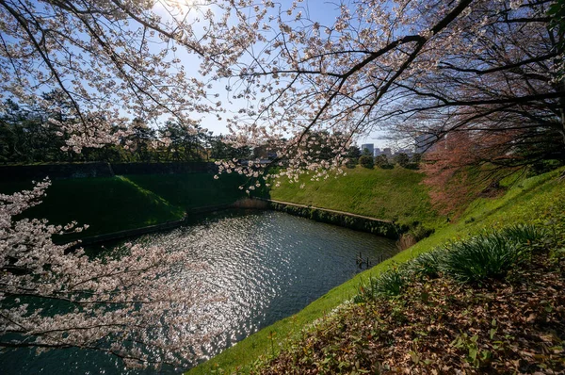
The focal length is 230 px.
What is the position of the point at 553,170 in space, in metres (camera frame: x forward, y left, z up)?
(11.73, -13.92, 0.90)

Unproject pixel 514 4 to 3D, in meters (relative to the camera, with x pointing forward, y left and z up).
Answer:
(4.20, -4.27, 3.37)

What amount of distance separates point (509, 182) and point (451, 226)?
4.88 metres

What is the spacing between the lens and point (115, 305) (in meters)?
10.0

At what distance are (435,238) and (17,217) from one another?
3106 centimetres

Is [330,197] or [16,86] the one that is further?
[330,197]

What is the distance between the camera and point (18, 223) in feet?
26.8

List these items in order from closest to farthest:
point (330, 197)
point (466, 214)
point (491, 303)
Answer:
point (491, 303), point (466, 214), point (330, 197)

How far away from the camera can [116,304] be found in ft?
33.0

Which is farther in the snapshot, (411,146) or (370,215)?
(370,215)

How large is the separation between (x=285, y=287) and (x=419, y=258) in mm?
8098

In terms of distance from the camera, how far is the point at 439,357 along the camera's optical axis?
282 cm

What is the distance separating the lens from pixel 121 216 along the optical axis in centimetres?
2261

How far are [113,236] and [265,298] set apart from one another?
16385 mm

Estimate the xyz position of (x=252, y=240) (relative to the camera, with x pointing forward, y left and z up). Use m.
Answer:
(19.34, 2.52, -4.51)

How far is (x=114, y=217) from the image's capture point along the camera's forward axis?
2217cm

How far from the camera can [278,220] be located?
2534 cm

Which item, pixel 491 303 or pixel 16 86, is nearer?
pixel 491 303

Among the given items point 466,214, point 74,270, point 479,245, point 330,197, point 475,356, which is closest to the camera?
point 475,356

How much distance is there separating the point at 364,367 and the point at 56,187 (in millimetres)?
31552

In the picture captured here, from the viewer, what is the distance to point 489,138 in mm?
8664

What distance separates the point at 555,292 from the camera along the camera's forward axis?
326 centimetres

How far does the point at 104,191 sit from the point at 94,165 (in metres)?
4.90
